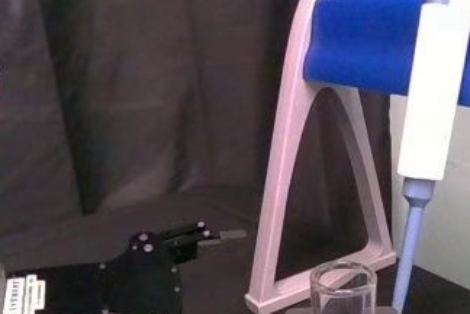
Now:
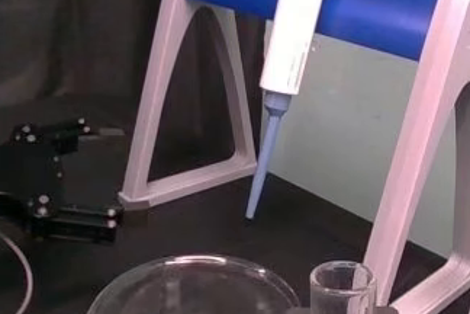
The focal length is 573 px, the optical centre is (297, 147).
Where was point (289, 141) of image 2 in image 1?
[425, 221]
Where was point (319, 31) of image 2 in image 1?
[462, 102]
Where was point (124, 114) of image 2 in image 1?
[248, 206]
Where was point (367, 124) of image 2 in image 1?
out of view
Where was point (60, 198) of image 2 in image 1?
out of view
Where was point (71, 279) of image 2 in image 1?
out of view
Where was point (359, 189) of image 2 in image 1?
out of view
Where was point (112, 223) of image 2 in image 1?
out of view
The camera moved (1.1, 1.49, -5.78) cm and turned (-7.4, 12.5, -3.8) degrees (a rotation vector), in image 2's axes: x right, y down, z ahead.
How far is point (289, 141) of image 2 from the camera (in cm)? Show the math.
Same point in image 1: (425, 221)
Lens distortion: small
Without the rotation = (425, 221) rotated by (7.4, -12.5, 3.8) degrees = (295, 149)
Parallax in y = 149 - 141 = 8 px, too small to triangulate
Depth by eye ≈ 105.2 cm
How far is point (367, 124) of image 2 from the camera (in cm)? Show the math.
Same point in image 1: out of view, so can't triangulate
Depth by eye ≈ 93.1 cm
